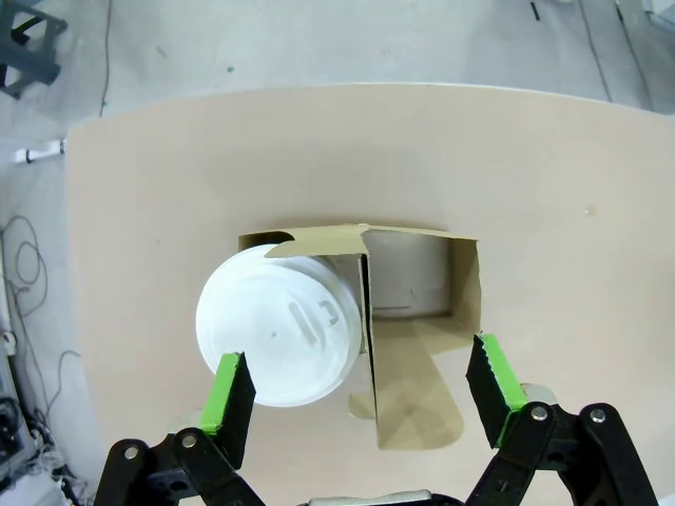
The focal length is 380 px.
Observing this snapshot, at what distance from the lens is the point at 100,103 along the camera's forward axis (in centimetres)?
122.9

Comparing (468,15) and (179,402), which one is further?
(468,15)

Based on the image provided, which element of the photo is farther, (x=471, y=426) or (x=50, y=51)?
(x=50, y=51)

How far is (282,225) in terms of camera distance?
1.182 feet

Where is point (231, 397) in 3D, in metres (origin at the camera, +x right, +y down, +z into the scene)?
(-0.033, 0.043, 0.111)

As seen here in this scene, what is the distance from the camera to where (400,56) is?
1142 millimetres

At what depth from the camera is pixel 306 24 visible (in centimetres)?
115.5

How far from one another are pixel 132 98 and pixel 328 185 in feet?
4.174

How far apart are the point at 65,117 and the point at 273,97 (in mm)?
1463

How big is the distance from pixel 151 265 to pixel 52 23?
5.701ft

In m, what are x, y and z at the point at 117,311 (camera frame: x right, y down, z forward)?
(-0.245, 0.059, 0.376)

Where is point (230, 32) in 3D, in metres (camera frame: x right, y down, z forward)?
(-0.385, -0.817, 1.176)

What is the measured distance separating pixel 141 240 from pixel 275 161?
0.543 ft

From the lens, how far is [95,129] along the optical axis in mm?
361

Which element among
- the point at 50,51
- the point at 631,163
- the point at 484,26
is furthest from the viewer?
the point at 50,51

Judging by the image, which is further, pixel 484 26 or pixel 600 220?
pixel 484 26

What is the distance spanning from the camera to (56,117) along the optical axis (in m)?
1.245

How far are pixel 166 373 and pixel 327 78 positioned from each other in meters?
1.078

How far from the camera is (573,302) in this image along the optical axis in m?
0.355

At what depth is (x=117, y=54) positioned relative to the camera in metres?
1.212

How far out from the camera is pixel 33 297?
130.5 cm

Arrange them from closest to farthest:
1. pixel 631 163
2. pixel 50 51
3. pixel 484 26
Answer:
1. pixel 631 163
2. pixel 484 26
3. pixel 50 51

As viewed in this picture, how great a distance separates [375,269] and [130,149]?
291 mm
